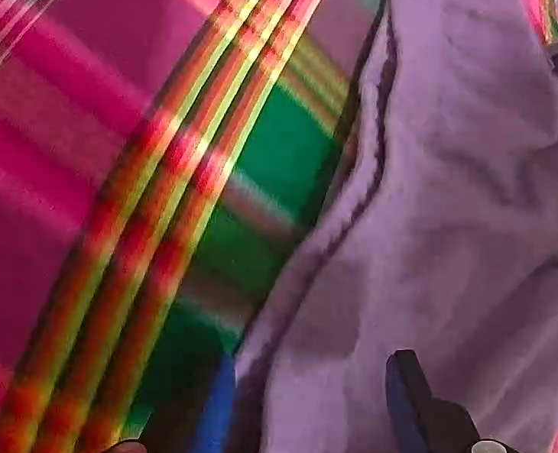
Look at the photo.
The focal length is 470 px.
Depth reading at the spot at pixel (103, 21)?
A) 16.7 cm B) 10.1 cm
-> B)
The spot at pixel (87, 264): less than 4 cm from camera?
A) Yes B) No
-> B)
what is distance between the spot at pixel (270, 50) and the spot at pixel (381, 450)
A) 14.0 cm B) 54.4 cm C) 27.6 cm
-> A)
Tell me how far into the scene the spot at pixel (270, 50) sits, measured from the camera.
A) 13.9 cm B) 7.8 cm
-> A)
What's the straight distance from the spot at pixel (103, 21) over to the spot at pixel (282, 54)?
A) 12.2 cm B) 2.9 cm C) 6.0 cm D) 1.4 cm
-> C)
